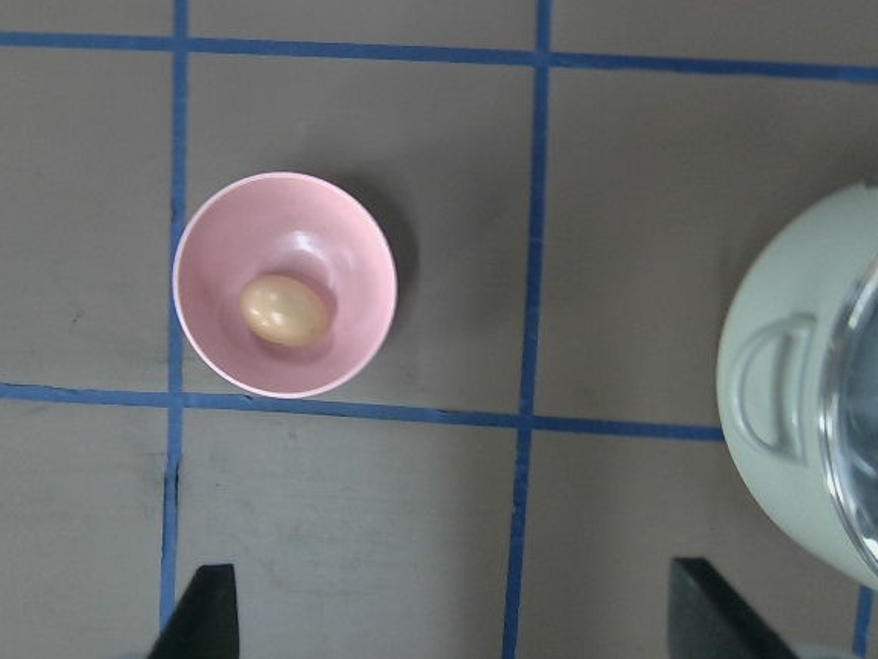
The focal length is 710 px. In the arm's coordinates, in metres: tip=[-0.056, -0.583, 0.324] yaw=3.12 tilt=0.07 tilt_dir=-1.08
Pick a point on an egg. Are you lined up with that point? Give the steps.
Egg: at (282, 307)
Where the gripper would land: (426, 386)
Error right in the image ≈ -0.091 m
Error up in the image ≈ 0.056 m
Image right, in the arm's axes = (cos(yaw), sin(yaw)) = (cos(3.12), sin(3.12)) = (-1.000, 0.022)
Image up, in the arm's axes = (-sin(yaw), cos(yaw)) = (-0.022, -1.000)
Move = error right × image right + error up × image up = -0.091 × (-1.000, 0.022) + 0.056 × (-0.022, -1.000) = (0.090, -0.058) m
New position = tip + move = (-0.056, -0.583) + (0.090, -0.058) = (0.034, -0.641) m
Length of the move = √(0.090² + (-0.058)²) = 0.107 m
Lined up (within 0.02 m)? 0.107 ≥ 0.02, so no
